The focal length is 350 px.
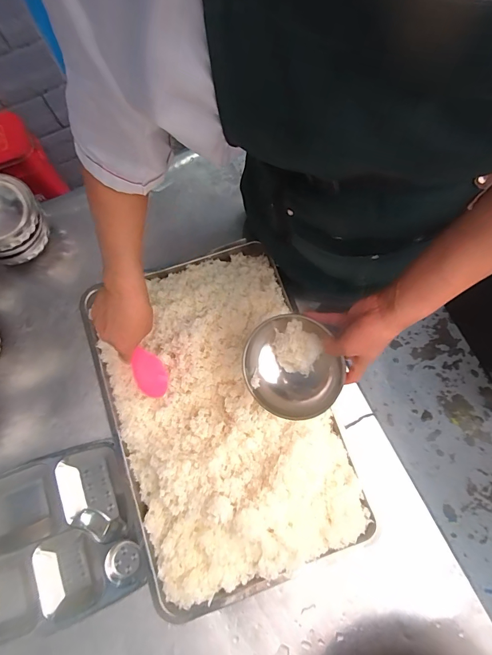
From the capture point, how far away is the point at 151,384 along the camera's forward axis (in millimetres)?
591

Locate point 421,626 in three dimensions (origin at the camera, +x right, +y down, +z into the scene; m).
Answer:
(0.296, 0.504, 0.590)

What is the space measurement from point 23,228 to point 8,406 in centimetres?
33.8

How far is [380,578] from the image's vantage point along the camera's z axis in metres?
0.62

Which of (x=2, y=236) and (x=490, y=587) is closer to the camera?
(x=2, y=236)

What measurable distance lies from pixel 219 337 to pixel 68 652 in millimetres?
575

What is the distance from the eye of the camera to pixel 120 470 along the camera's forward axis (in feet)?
2.06

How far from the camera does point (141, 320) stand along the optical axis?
479 millimetres

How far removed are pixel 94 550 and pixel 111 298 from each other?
43.6cm

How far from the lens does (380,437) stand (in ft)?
2.22

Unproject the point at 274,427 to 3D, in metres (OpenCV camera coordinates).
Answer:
(0.048, 0.171, 0.599)

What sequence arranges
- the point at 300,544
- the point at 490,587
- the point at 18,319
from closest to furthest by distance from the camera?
the point at 300,544
the point at 18,319
the point at 490,587

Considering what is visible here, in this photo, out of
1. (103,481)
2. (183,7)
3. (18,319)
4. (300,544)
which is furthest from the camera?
(18,319)

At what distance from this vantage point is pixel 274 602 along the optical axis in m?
0.61

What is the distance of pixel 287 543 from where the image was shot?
1.819 ft

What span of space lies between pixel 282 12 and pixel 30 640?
867mm

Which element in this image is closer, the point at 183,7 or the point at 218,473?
the point at 183,7

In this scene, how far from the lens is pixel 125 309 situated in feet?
1.51

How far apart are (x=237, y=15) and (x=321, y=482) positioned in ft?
1.98

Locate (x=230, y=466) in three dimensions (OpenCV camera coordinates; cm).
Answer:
(-2.6, 23.5, 59.2)

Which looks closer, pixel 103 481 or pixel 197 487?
pixel 197 487

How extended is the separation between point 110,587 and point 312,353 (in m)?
0.50

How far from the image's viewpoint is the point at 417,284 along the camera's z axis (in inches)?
15.52
